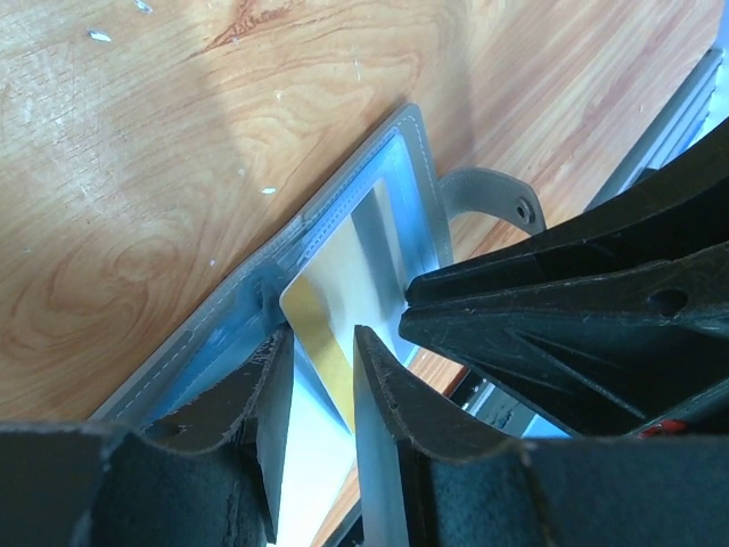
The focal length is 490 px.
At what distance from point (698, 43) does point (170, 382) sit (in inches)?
20.74

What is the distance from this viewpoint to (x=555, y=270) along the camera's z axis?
16.9cm

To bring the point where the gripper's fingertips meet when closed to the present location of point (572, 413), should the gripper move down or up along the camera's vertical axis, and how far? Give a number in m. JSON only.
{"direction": "down", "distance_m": 0.028}

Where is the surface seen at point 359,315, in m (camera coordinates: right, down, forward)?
(-0.002, 0.014, 0.172)

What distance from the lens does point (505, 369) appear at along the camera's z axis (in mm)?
173

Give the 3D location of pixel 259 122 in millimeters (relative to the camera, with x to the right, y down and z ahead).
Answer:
(-27, -38, 124)

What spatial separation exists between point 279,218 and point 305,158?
18mm

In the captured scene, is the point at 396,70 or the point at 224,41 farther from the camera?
the point at 396,70

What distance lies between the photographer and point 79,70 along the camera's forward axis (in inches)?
3.51

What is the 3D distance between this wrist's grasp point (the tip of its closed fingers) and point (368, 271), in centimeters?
3.2

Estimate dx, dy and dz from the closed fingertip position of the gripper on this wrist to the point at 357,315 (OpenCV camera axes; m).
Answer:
(0.010, -0.004, 0.022)

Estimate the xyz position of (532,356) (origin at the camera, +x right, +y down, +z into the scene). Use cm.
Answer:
(5.4, 2.7, 16.3)

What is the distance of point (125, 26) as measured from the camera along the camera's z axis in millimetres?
93

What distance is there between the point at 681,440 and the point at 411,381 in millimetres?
67

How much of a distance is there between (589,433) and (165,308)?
0.140 m

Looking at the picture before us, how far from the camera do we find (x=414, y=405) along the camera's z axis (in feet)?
0.288

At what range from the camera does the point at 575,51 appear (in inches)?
10.19

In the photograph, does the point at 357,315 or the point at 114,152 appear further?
the point at 357,315

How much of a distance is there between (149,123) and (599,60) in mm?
272

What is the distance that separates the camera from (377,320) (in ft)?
0.593

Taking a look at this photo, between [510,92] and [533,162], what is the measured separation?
5.2 centimetres

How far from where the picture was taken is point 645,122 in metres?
0.400

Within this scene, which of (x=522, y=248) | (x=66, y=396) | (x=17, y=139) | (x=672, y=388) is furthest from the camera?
(x=522, y=248)

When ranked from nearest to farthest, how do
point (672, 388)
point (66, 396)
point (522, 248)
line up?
point (66, 396) < point (672, 388) < point (522, 248)

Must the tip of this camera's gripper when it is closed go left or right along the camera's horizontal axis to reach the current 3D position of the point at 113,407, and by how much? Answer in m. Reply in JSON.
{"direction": "left", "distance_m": 0.047}

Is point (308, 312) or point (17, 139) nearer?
point (17, 139)

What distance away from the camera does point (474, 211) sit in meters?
0.226
